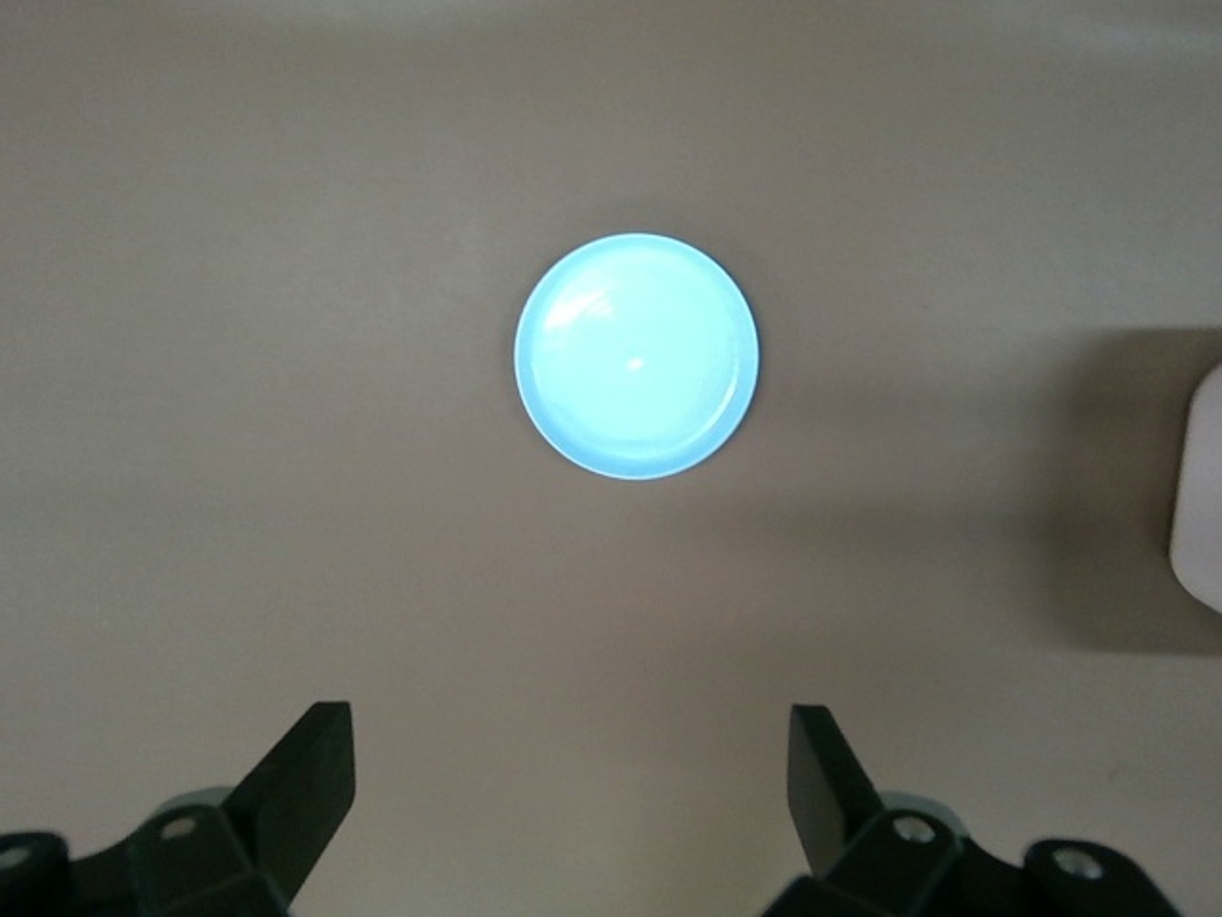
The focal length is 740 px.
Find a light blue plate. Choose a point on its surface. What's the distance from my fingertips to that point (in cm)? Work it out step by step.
Where the fingertips would meet: pixel (570, 746), depth ≈ 16.4 cm
Light blue plate: pixel (638, 344), depth ≈ 57.4 cm
Forward = object depth - fingertip depth = 57.4 - 16.4 = 41.0 cm
Right of the fingertips ≈ 2.7 cm
Down from the fingertips ≈ -15.7 cm
Distance = sqrt(forward^2 + right^2 + down^2) = sqrt(41.0^2 + 2.7^2 + (-15.7)^2) = 44.0 cm
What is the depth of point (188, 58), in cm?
56.8
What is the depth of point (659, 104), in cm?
54.9
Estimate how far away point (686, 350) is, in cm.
57.1
